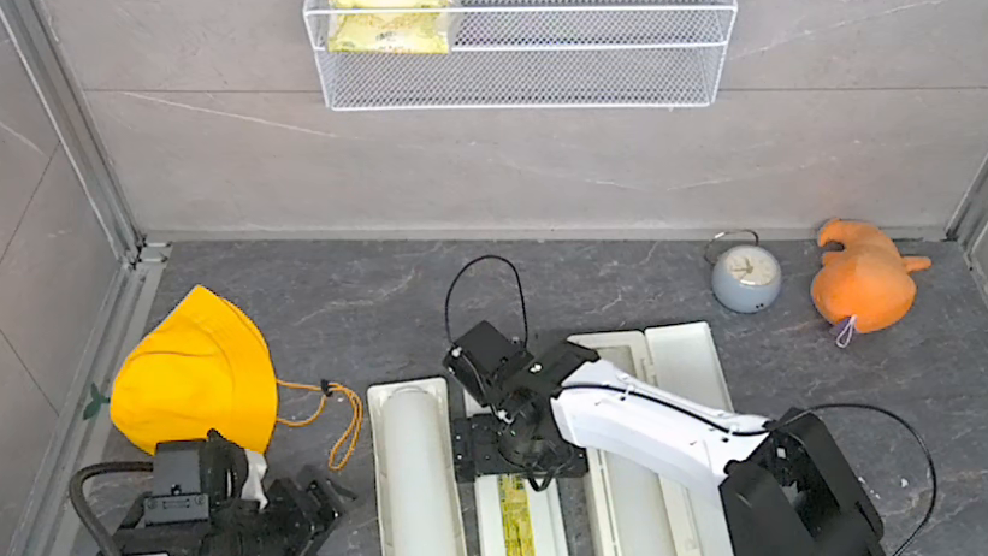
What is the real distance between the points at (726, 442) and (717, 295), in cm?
56.2
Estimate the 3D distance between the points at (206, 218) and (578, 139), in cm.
54.2
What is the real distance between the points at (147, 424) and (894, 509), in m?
0.853
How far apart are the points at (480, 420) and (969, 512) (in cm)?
55.2
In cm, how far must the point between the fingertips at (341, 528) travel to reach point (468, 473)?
14.0
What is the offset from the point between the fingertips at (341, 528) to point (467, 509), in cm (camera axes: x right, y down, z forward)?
12.3, 0.0, 8.6
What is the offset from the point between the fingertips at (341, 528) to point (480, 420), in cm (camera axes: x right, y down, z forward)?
13.9, -10.5, 3.2
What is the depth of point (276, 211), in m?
1.242
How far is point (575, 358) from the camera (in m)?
0.755
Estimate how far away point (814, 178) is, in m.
1.193
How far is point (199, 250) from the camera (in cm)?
122.0
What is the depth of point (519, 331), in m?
1.131
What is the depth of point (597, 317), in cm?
114.7
